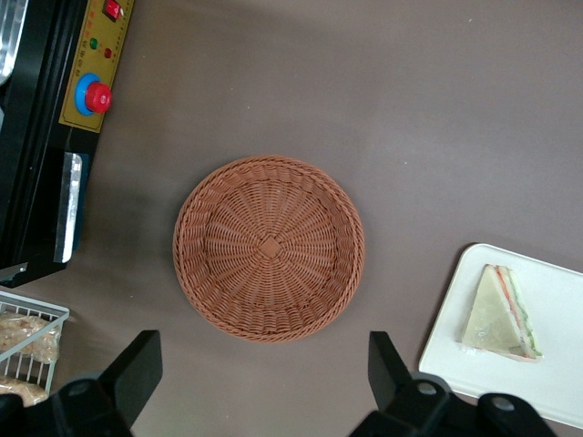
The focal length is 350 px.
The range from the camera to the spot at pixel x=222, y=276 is 59.1 cm.
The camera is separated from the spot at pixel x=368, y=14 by 54.0 cm.
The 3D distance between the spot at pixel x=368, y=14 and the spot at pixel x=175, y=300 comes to 56.2 cm.
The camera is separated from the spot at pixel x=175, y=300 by 61.1 cm.
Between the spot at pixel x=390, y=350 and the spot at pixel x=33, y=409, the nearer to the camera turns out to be the spot at pixel x=33, y=409.
